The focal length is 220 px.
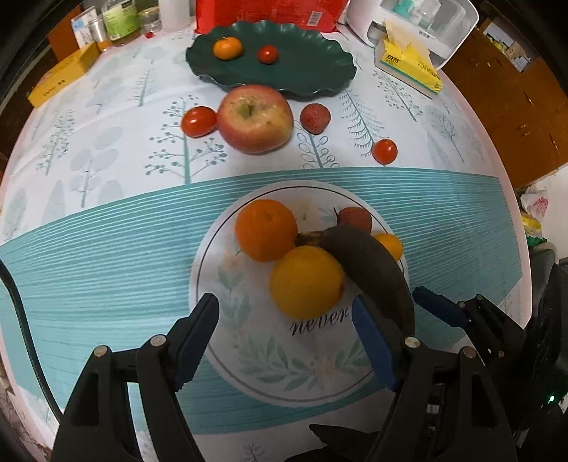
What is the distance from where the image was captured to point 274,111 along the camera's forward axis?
151 mm

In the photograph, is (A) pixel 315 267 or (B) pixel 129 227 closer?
(A) pixel 315 267

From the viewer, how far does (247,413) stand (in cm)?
14.6

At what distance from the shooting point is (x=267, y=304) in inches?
6.75

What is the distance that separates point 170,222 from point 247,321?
0.106 metres

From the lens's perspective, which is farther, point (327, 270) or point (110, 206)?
point (110, 206)

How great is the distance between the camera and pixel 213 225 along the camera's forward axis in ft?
0.585

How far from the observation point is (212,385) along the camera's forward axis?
0.148 meters

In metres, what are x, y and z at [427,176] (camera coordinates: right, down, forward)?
(0.193, -0.086, 0.236)

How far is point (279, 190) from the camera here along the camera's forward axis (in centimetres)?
19.5

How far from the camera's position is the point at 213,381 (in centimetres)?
14.9

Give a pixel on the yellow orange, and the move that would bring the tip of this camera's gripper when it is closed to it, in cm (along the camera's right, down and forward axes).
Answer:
(305, 281), offset (1.5, -1.0, 0.4)

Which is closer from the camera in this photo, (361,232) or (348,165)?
(361,232)

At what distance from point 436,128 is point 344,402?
0.419 m

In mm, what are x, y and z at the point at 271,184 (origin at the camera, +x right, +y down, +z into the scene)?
(-10, -51, 195)

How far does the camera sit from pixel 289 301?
138 mm

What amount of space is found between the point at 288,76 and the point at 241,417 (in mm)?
383

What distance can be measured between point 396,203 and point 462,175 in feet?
0.616
